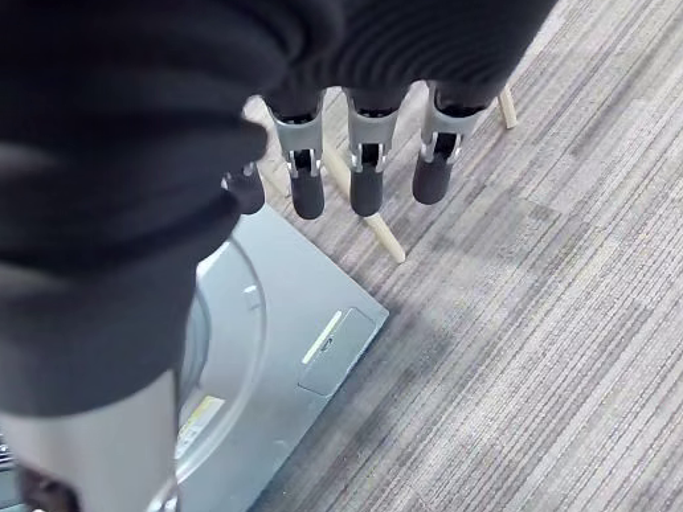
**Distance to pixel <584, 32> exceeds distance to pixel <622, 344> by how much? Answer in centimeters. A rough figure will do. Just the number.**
32

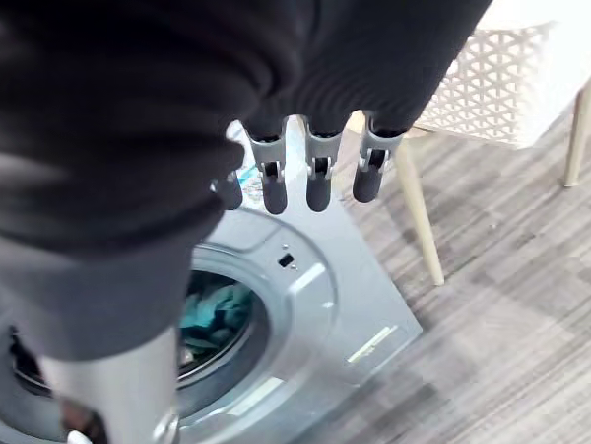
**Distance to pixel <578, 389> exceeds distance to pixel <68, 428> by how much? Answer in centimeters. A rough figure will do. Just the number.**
41

